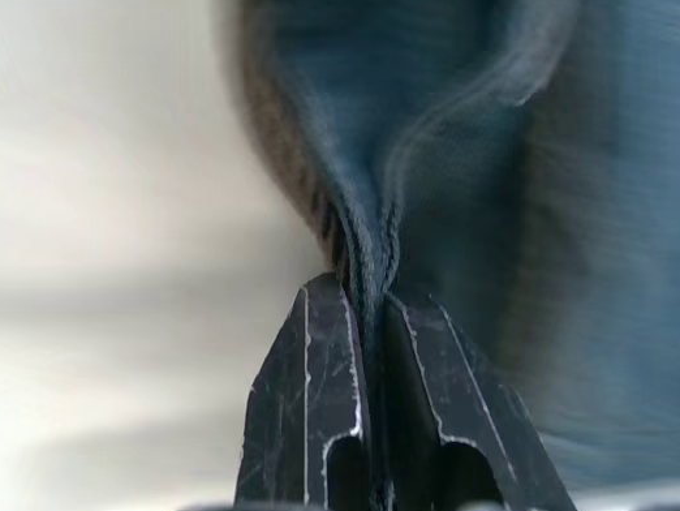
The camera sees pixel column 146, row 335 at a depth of 11cm.
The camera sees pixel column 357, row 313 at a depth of 8cm.
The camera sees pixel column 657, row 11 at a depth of 12cm.
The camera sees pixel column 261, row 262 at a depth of 11cm.
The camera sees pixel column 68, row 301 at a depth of 10cm.
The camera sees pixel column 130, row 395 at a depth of 11cm.
